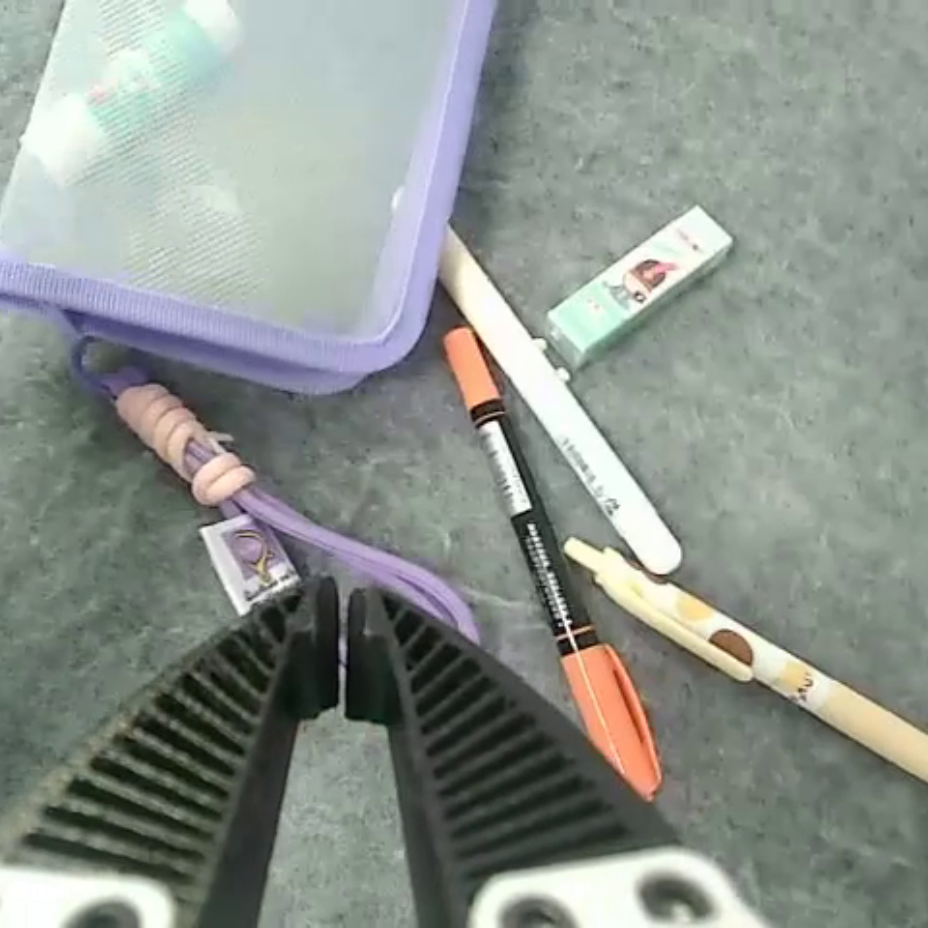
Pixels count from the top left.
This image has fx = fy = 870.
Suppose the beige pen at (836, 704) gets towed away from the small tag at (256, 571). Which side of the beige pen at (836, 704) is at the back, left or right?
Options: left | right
left
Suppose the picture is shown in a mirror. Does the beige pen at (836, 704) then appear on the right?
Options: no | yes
no
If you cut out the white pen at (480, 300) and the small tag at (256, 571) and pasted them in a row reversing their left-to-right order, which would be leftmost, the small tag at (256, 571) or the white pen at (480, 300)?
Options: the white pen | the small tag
the white pen
